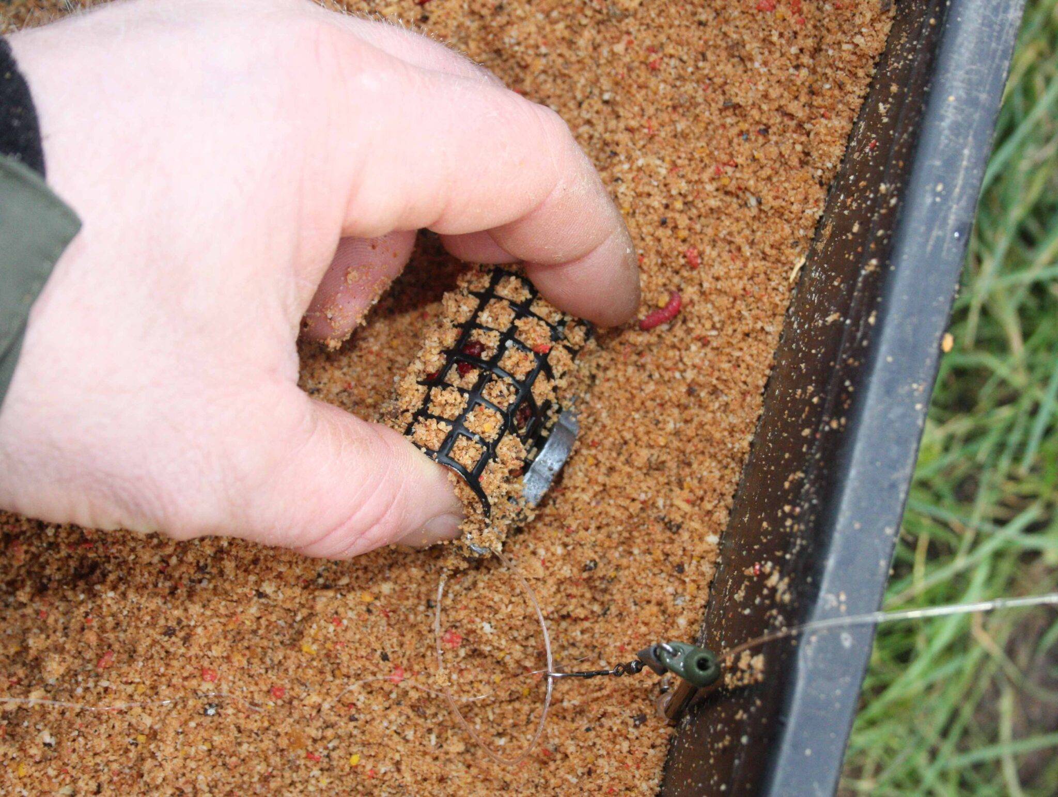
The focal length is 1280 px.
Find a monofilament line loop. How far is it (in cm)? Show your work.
Pixel: (546, 652)
Opposite edges: (495, 552), (508, 764)
Apparent size = √((508 - 495)² + (764 - 552)²) = 212 px
Actual size ≈ 4.9 cm
Distance from the camera = focal length × actual size / apparent size = 1280 × 4.9 / 212 = 29.6 cm
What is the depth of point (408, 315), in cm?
32.4
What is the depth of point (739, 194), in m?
0.31
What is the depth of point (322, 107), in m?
0.25
